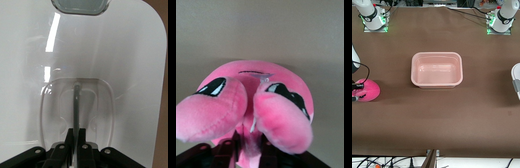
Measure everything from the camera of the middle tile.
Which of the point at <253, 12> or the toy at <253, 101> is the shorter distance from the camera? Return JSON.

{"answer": "toy at <253, 101>"}

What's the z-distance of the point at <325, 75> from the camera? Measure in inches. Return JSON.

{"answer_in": 10.3}

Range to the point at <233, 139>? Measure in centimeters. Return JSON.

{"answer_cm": 12.7}

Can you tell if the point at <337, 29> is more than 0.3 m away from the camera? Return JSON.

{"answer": false}

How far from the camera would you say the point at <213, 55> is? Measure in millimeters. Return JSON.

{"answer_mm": 250}

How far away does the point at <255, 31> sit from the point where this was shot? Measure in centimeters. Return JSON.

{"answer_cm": 23.6}

